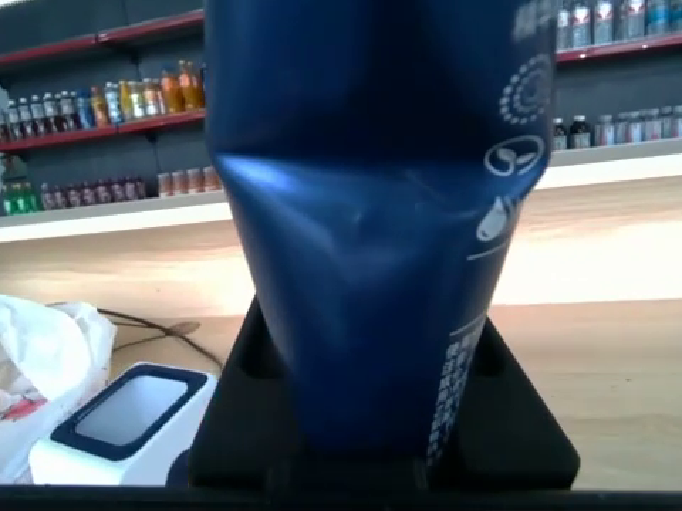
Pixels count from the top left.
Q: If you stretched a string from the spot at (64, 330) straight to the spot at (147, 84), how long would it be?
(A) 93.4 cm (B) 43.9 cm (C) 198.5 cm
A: C
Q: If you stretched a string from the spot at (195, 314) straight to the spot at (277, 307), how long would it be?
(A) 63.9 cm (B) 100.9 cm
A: A
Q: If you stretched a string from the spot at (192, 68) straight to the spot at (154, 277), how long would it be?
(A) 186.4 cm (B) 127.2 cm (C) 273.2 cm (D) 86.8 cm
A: A
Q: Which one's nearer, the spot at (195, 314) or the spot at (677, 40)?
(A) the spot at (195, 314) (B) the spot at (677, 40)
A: A
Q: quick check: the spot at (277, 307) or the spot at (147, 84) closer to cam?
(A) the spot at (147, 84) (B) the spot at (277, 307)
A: B
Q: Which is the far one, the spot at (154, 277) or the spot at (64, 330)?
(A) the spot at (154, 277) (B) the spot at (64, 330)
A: A
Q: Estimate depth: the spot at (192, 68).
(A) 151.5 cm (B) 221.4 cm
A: B
